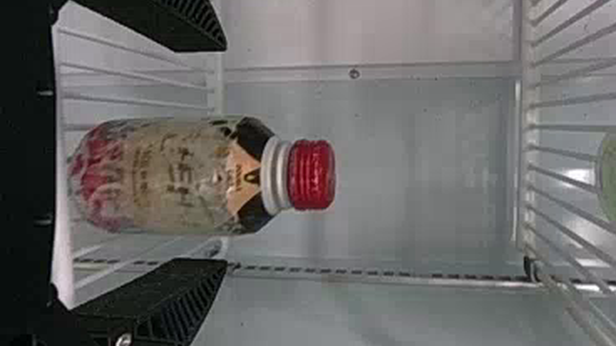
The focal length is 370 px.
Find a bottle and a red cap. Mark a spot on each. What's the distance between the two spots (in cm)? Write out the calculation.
Bottle: at (173, 176), depth: about 17.2 cm
Red cap: at (312, 161), depth: about 18.0 cm
Offset across the image: about 6.5 cm
Depth offset = 18.0 - 17.2 = 0.8 cm
Distance = sqrt(offset across the image^2 + depth offset^2) = sqrt(6.5^2 + 0.8^2) = 6.5 cm
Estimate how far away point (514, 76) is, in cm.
32.1
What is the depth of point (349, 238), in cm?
34.8
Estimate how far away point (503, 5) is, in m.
0.31
